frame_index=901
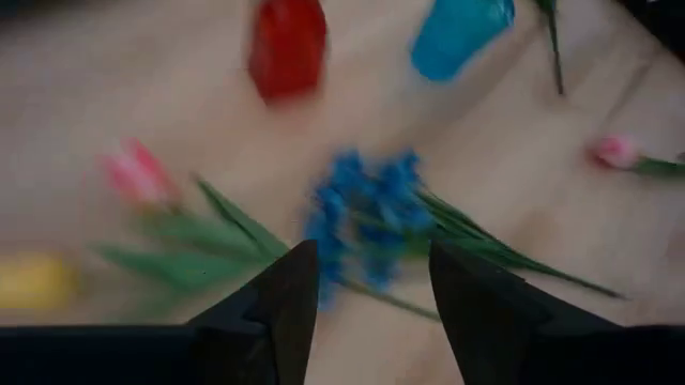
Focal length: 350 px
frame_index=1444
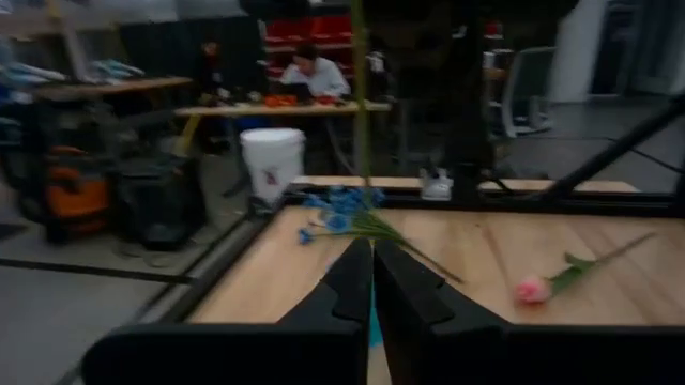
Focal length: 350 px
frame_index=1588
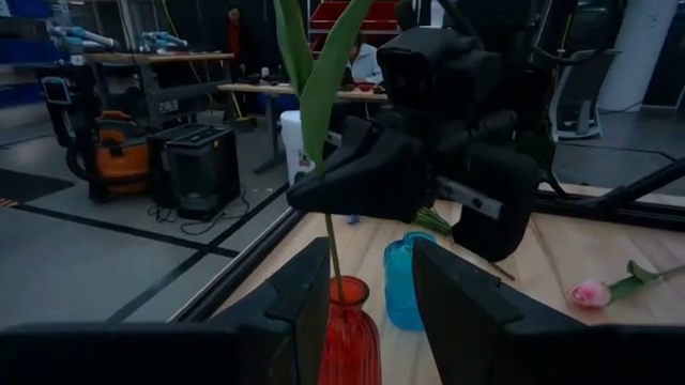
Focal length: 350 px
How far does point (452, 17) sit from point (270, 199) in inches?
Roughly 93.7 in in a straight line.

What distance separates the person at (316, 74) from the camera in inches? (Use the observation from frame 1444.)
Its depth is about 115.5 in.

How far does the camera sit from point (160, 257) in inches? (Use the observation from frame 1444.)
Point (160, 257) sits about 82.4 in away.

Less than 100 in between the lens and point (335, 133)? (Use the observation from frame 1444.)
No.

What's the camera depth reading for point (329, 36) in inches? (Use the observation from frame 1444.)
Estimated at 125.7 in.

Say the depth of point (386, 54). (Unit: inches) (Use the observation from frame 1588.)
It's roughly 9.0 in from the lens.

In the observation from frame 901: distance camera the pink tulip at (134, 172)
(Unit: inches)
9.1 in, roughly.

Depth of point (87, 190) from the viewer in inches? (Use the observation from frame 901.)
Point (87, 190) sits about 9.2 in away.

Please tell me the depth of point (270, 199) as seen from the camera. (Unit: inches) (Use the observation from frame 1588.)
Looks like 100.2 in.

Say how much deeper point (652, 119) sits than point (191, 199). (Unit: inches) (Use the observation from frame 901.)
6.8 in, approximately.

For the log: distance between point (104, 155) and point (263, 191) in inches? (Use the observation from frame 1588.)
Roughly 42.5 in in a straight line.

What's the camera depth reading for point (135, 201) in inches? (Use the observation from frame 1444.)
82.2 in or so.

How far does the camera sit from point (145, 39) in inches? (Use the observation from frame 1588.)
Estimated at 127.9 in.

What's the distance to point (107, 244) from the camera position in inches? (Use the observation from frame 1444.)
The depth is 89.6 in.

